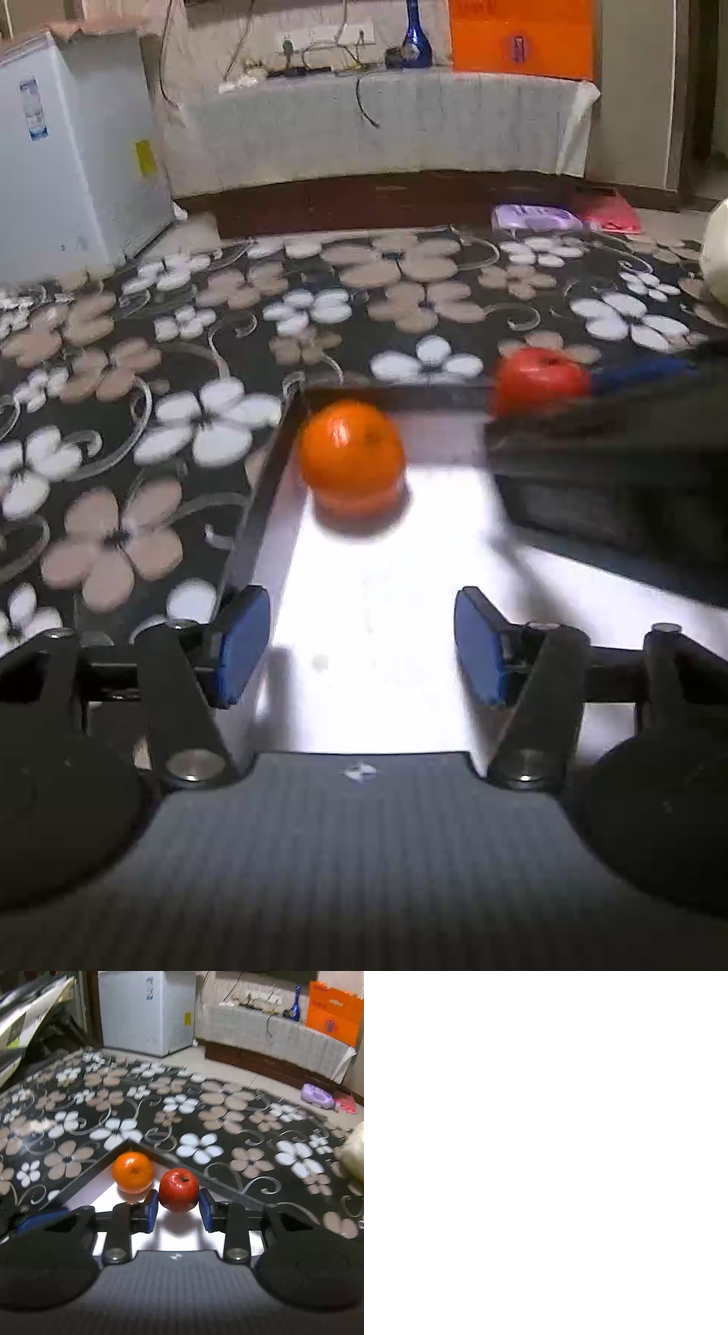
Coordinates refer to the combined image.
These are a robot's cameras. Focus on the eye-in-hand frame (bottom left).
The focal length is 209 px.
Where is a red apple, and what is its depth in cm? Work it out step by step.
Pixel: (179, 1192)
Endpoints: (179, 1168), (179, 1212)
Apparent size = 1212 - 1168 = 44 px
True size ≈ 3.0 cm
Depth = focal length * true size / apparent size = 209 * 3.0 / 44 = 14.2 cm
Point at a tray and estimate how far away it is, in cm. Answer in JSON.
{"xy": [90, 1177], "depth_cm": 19.0}
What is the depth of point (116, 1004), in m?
1.600
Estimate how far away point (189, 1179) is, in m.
0.138
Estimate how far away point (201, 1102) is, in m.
0.358
